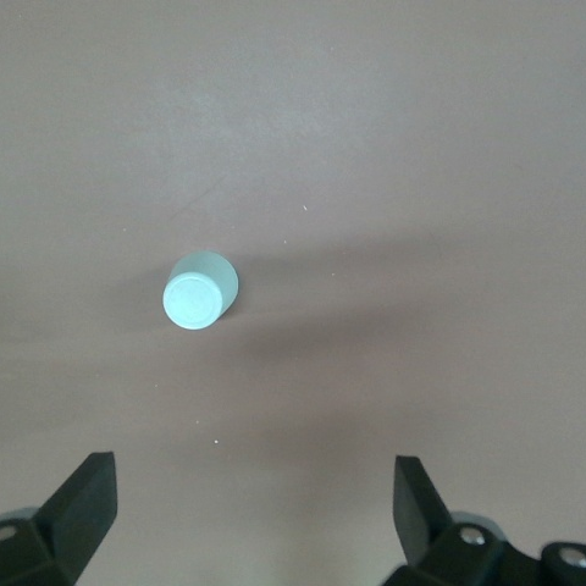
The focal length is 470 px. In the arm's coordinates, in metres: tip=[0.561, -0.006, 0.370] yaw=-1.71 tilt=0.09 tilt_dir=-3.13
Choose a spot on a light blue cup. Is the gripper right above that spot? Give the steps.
Light blue cup: at (203, 287)
Where the gripper would land: (273, 281)
Offset right in the image ~ -0.064 m
Offset up in the image ~ 0.010 m
Image right, in the arm's axes = (cos(yaw), sin(yaw)) = (cos(-1.71), sin(-1.71)) = (-0.139, -0.990)
Image up, in the arm's axes = (-sin(yaw), cos(yaw)) = (0.990, -0.139)
Move = offset right * image right + offset up * image up = -0.064 * (-0.139, -0.990) + 0.010 * (0.990, -0.139) = (0.019, 0.062) m
Goal = tip + move = (0.561, -0.006) + (0.019, 0.062) = (0.580, 0.056) m
Length of the move = sqrt(0.019**2 + 0.062**2) = 0.065 m
Lined up (within 0.02 m)? 0.065 >= 0.02, so no
